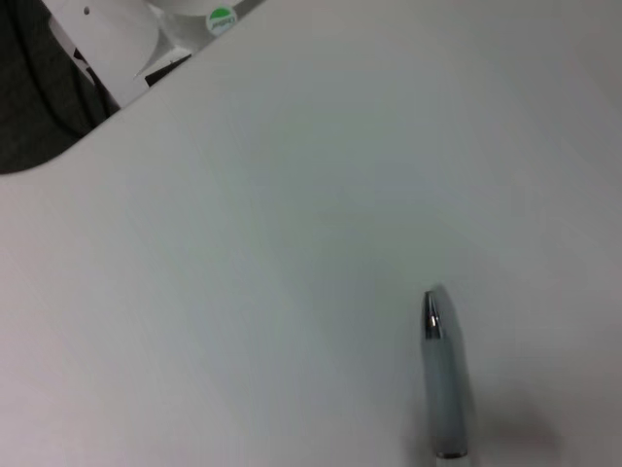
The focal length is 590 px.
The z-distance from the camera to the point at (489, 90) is 22 cm.
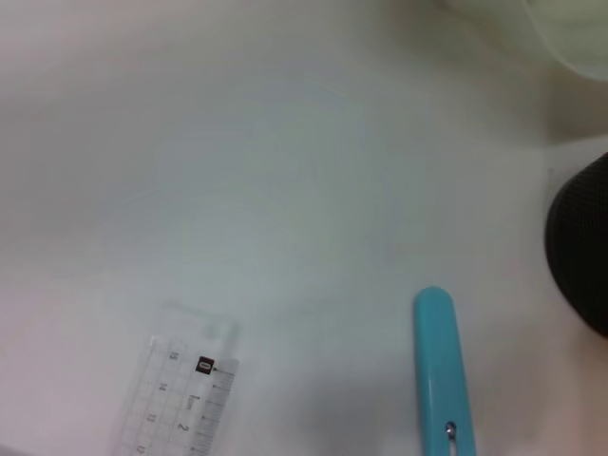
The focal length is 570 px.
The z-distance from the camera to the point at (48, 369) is 20 cm.
